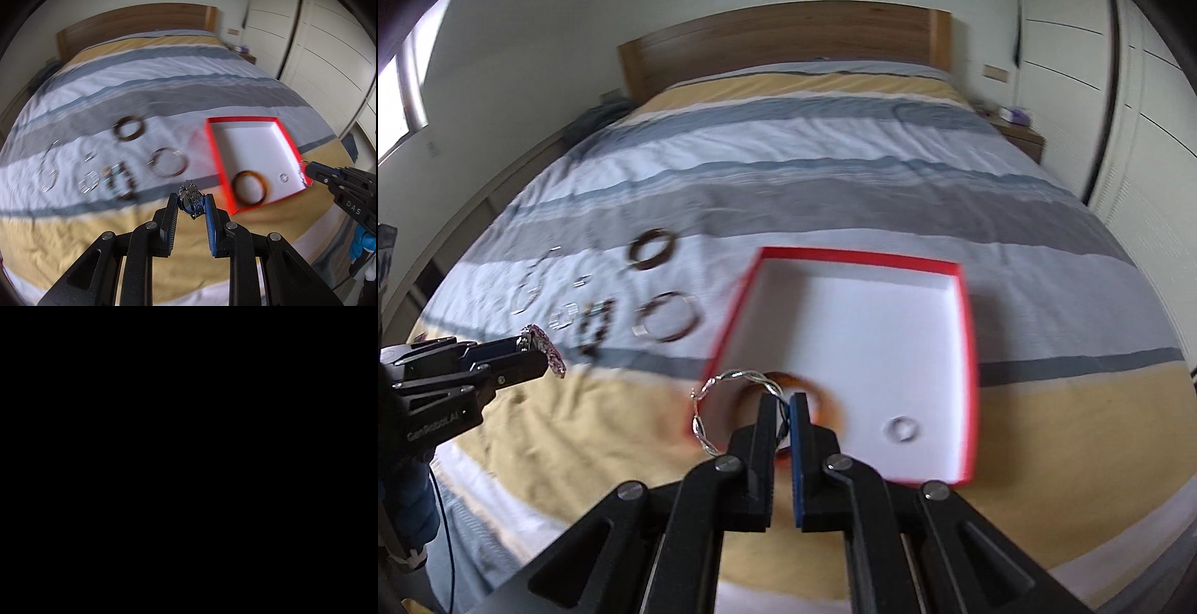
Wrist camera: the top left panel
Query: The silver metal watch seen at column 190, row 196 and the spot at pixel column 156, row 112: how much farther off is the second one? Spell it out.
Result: twenty-four centimetres
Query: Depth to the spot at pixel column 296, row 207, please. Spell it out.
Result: twenty-four centimetres
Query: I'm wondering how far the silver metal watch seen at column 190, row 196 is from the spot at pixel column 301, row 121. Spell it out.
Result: fifty-five centimetres
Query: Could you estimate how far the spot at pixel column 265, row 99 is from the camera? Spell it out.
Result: forty-six centimetres
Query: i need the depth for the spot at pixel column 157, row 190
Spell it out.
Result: twenty-four centimetres
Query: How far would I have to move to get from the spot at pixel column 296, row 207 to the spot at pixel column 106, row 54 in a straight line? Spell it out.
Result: one hundred forty-two centimetres
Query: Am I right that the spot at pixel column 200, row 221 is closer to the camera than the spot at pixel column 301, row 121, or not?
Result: yep
